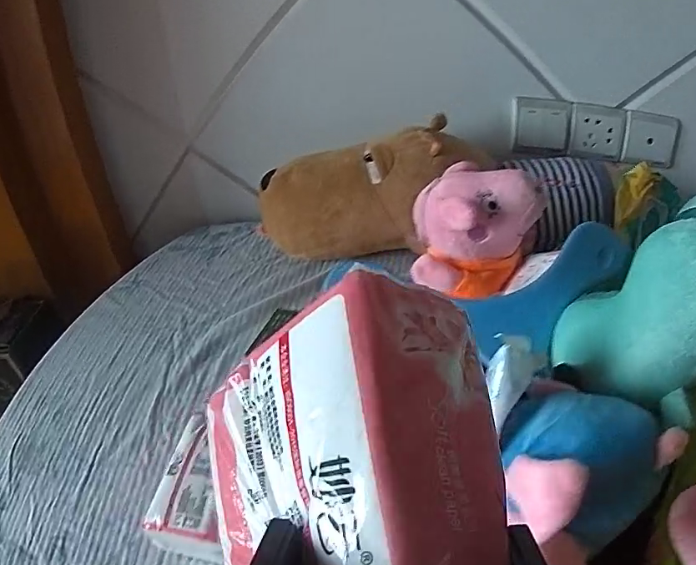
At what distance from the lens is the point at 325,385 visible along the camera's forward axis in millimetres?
110

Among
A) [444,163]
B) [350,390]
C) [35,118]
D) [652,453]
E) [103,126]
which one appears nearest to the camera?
[350,390]

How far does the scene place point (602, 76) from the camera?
62.9cm

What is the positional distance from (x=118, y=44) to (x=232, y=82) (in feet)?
0.65

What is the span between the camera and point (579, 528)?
0.724 ft

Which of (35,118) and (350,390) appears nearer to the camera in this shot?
(350,390)

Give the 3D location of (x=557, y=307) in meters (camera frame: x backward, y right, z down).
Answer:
(-0.373, 0.160, 0.015)

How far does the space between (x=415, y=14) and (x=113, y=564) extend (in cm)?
71.4

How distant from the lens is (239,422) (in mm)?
134

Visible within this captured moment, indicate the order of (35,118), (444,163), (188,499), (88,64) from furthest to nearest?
(88,64), (35,118), (444,163), (188,499)

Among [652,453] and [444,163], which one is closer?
[652,453]

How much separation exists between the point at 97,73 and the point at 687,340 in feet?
2.71

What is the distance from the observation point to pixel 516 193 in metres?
0.43

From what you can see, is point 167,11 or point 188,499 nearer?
point 188,499

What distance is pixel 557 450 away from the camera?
0.24 meters

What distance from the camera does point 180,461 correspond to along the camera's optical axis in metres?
0.37

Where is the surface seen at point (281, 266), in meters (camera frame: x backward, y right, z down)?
(-0.685, -0.088, -0.023)

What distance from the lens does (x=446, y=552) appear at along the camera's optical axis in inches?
3.39

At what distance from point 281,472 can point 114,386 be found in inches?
19.66

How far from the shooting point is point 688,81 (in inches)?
23.56

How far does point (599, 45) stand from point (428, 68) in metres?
0.24

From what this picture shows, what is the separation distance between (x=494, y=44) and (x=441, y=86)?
97mm

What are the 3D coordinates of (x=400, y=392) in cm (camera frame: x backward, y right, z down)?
(-10.3, 1.1, 2.3)
